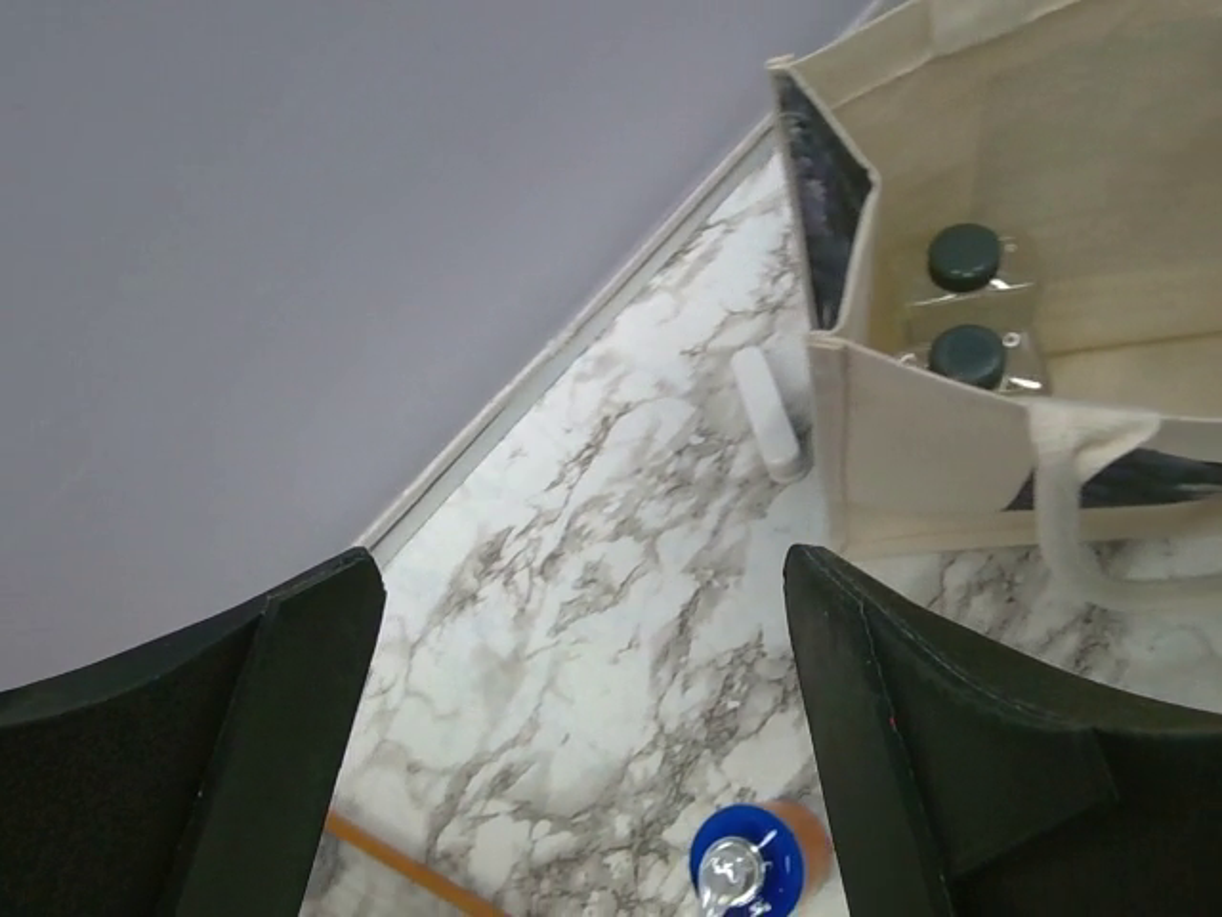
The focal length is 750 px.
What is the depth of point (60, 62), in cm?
35.9
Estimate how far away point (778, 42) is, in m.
0.672
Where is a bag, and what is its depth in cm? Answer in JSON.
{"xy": [1058, 123], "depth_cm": 36.5}
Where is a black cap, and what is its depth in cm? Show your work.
Location: (965, 253)
Opposite edges: (965, 224), (965, 291)
Span in pixels = 291 - 224 = 67 px
Actual span ≈ 3.6 cm
Distance from the camera = focal length * actual span / span in pixels = 750 * 3.6 / 67 = 40.3 cm
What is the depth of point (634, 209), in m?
0.674
